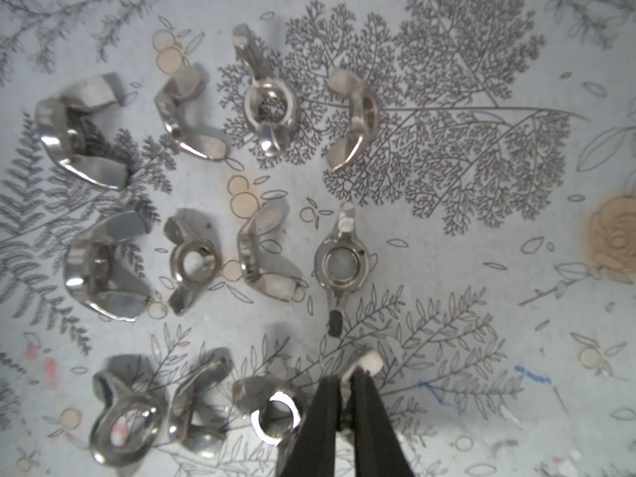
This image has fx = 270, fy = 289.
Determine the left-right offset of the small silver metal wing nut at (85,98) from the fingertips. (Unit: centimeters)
Left 9.5 centimeters.
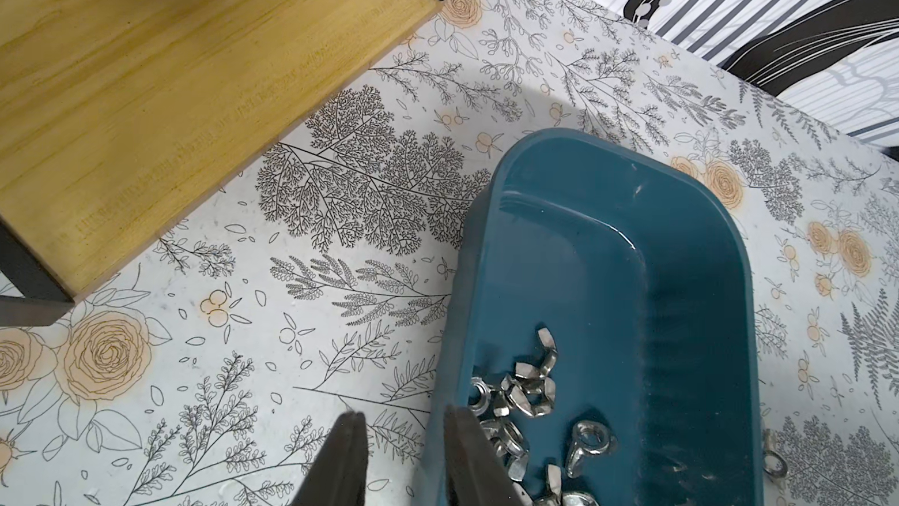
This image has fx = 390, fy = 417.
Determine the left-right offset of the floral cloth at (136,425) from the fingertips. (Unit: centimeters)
Left 12.3 centimeters.
